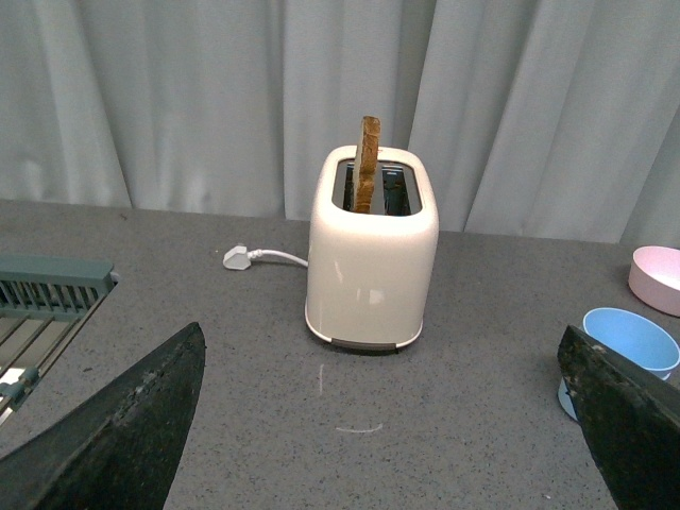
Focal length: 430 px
Query: The cup, relative to the gripper: left side or right side?
(1) right (2) left
Result: 1
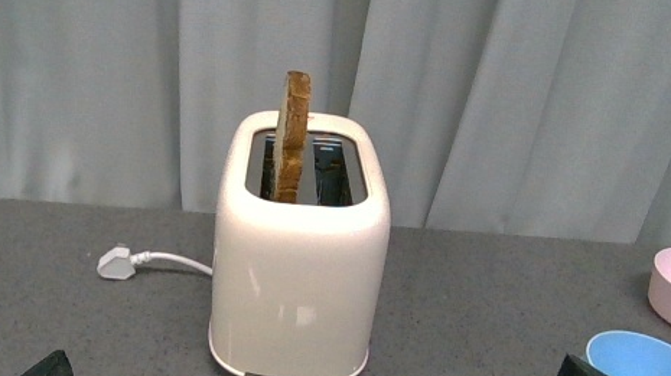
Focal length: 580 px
Query: The cup, relative to the gripper: left side or right side?
(1) left (2) right
Result: 2
